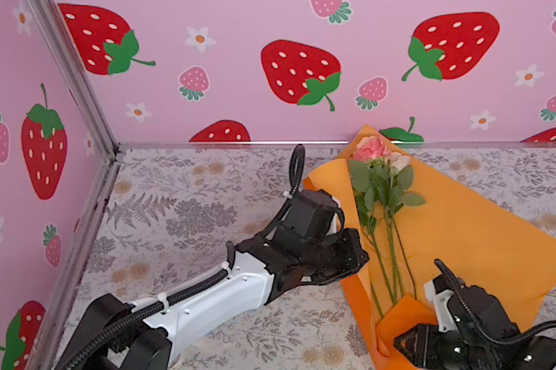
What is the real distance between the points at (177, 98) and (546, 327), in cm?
90.1
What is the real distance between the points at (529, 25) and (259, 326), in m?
0.818
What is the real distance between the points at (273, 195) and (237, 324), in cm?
31.7
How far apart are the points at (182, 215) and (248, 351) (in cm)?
35.7
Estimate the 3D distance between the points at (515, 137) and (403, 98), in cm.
33.7
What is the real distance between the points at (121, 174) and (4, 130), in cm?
33.1
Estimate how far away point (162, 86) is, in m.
1.142
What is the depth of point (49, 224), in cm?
101.4
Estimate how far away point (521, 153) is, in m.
1.238
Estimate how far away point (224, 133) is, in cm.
125.8
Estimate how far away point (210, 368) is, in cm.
89.1
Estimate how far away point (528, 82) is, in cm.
114.3
